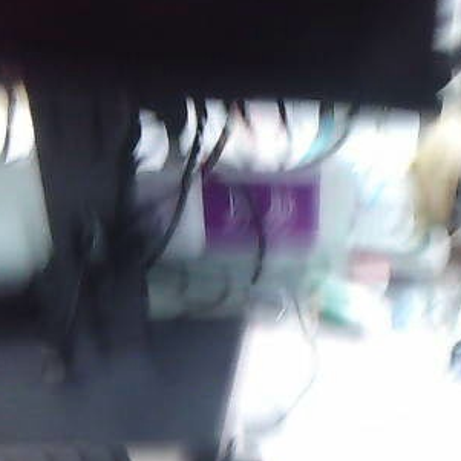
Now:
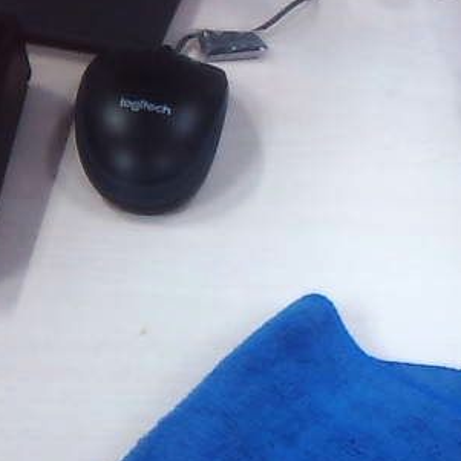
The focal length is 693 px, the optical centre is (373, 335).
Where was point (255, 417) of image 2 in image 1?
out of view
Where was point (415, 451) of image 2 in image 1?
out of view
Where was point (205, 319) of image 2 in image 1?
out of view
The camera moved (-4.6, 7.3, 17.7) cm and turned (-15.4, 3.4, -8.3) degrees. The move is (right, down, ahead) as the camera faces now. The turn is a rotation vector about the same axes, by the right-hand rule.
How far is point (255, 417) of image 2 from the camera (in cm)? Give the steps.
In image 1: out of view, so can't triangulate
Depth ~ 21.9 cm
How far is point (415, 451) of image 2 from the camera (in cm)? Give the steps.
In image 1: out of view, so can't triangulate
Depth ~ 22.4 cm
